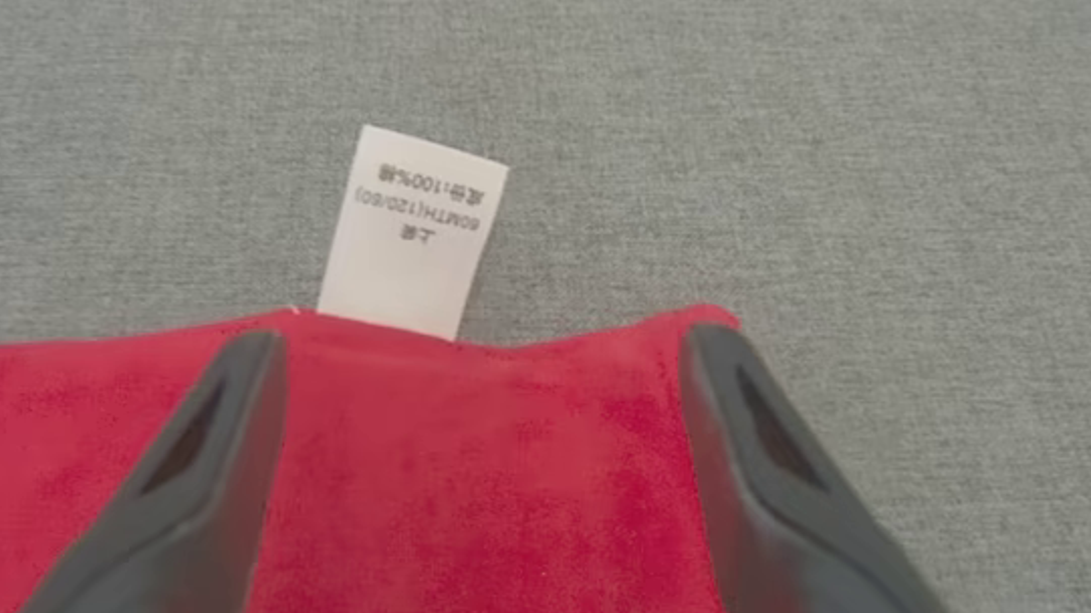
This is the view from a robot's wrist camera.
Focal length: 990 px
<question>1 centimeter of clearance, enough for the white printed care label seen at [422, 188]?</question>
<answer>no</answer>
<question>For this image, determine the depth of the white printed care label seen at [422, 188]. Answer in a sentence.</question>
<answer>The camera sees the white printed care label seen at [422, 188] at a depth of 0.163 meters.</answer>
